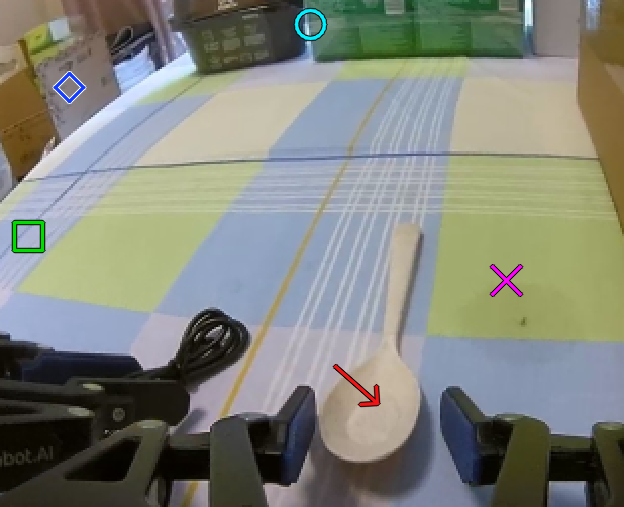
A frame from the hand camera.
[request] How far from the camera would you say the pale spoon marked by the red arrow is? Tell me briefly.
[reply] About 14.5 cm from the camera.
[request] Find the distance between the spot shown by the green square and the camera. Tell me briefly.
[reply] 36.5 cm.
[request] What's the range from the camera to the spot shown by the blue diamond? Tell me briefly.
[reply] Its depth is about 113.3 cm.
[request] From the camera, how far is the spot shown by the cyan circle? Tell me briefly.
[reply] Maybe 52.7 cm.
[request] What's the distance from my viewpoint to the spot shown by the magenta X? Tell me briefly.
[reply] Maybe 21.1 cm.
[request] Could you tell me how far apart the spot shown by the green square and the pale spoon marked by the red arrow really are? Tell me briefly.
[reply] Approximately 36.4 cm.
